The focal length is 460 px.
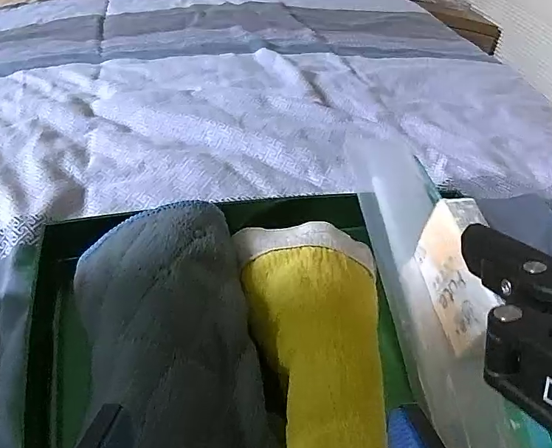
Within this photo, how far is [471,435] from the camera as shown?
20.3 cm

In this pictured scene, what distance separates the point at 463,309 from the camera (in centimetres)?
22.4

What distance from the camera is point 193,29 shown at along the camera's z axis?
2.120ft

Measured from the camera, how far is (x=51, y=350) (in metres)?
0.224

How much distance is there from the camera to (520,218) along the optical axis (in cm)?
36.8

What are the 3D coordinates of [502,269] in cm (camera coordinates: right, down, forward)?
(7.3, 1.2, 13.3)

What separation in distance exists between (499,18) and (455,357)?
1711mm

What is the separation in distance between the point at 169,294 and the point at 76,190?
18.0cm

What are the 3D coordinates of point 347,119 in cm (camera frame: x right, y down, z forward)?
(7.2, -10.7, 45.1)

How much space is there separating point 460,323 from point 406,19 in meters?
0.778

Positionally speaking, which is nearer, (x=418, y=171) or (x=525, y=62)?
(x=418, y=171)

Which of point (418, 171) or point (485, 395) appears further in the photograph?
point (418, 171)

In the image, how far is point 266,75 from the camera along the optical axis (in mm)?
516

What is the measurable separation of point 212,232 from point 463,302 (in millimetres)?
137

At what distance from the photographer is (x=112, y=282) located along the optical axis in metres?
0.210

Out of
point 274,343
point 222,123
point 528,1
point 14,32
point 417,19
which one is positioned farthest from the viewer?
point 528,1

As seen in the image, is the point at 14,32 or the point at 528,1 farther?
the point at 528,1

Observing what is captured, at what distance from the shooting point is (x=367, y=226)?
29.4 cm

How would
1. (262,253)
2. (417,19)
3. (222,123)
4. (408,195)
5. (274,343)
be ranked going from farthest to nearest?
(417,19), (222,123), (408,195), (262,253), (274,343)

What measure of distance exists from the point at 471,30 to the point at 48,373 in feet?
5.564

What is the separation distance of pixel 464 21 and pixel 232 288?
1.592 meters

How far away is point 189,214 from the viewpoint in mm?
240

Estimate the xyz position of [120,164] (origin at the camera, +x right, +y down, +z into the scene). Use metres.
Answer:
(-0.127, -0.052, 0.360)
